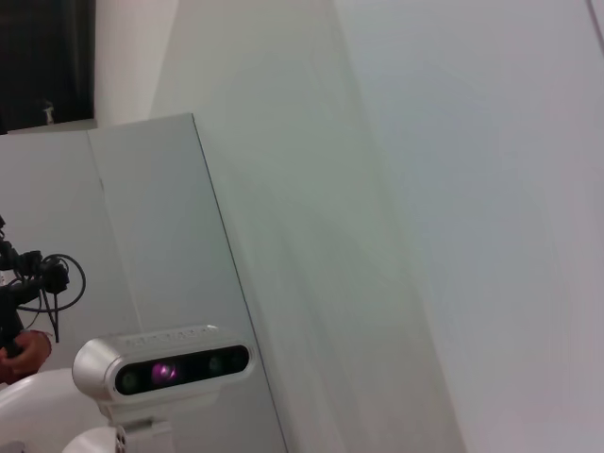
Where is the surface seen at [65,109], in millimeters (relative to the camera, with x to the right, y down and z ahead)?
(-1201, -590, 2856)

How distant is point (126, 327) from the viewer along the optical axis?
151.7cm

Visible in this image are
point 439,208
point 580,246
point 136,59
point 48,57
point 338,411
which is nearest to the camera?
point 580,246

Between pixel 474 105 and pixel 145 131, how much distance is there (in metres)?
1.175

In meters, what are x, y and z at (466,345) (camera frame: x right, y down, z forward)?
(0.206, 0.153, 0.747)

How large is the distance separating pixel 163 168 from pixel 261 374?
0.632 meters

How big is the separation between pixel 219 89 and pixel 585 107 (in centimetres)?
103.2

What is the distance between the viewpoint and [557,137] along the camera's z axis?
51.3cm

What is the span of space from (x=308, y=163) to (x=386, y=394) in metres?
0.445

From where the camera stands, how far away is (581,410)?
59.7 cm

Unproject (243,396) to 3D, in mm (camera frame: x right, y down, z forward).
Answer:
(-180, 465, 1579)

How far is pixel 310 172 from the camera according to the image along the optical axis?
1077mm

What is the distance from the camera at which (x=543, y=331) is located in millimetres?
621

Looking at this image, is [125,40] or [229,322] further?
[125,40]

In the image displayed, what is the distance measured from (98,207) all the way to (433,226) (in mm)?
1075

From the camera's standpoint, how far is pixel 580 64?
466 mm

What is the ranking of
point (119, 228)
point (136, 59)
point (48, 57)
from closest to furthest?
point (119, 228) → point (136, 59) → point (48, 57)

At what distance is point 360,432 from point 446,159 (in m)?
0.696

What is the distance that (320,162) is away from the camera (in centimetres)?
103.5

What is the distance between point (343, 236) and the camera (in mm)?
1029

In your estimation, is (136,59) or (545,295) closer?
(545,295)

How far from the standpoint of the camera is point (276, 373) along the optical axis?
1.500 meters

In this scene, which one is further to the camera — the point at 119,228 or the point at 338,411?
the point at 119,228
